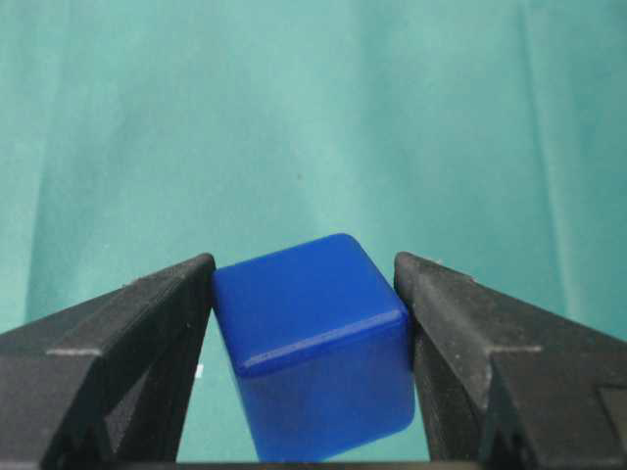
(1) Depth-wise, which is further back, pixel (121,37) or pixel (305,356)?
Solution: pixel (121,37)
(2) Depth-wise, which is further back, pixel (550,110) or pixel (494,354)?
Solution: pixel (550,110)
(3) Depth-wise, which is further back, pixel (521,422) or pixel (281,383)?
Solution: pixel (281,383)
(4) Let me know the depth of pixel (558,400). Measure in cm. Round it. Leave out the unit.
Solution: 8
